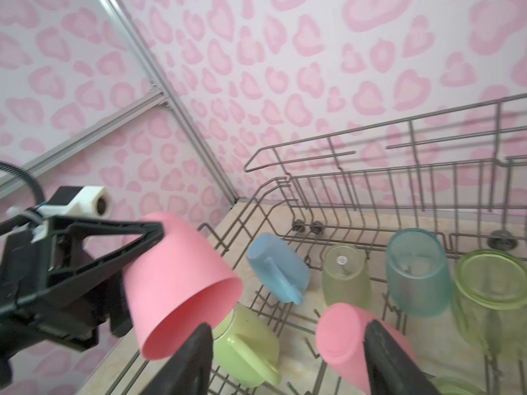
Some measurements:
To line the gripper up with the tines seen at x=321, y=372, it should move 57 millimeters to the right and 288 millimeters down.
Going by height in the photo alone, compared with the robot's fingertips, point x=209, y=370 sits lower.
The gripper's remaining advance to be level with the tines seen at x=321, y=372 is 147 millimeters.
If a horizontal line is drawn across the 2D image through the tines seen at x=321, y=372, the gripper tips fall above it.
